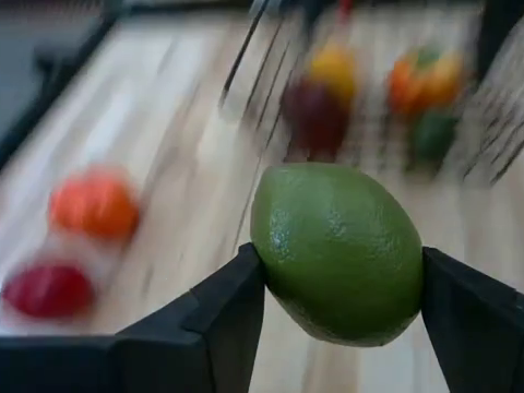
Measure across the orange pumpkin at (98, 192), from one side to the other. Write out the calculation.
Physical size ≈ 7.1 cm
Edges: (87, 235), (104, 169)
Size in the image = sqrt((104 - 87)^2 + (235 - 169)^2) = 68 px
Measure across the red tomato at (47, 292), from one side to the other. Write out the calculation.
Physical size ≈ 4.7 cm
Edges: (43, 264), (51, 317)
Size in the image = sqrt((51 - 43)^2 + (317 - 264)^2) = 54 px
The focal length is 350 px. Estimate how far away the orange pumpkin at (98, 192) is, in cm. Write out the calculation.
Depth = focal length * physical size / size in the image = 350 * 7.1 / 68 = 36.5 cm
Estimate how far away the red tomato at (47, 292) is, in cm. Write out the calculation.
Depth = focal length * physical size / size in the image = 350 * 4.7 / 54 = 30.5 cm
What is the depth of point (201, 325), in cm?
6.1
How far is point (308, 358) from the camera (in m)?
0.294
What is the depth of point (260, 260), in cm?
9.7
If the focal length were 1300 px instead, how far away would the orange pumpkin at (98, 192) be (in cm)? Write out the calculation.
Depth = focal length * physical size / size in the image = 1300 * 7.1 / 68 = 135.7 cm
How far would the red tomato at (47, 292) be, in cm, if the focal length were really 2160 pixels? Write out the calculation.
Depth = focal length * physical size / size in the image = 2160 * 4.7 / 54 = 188.0 cm
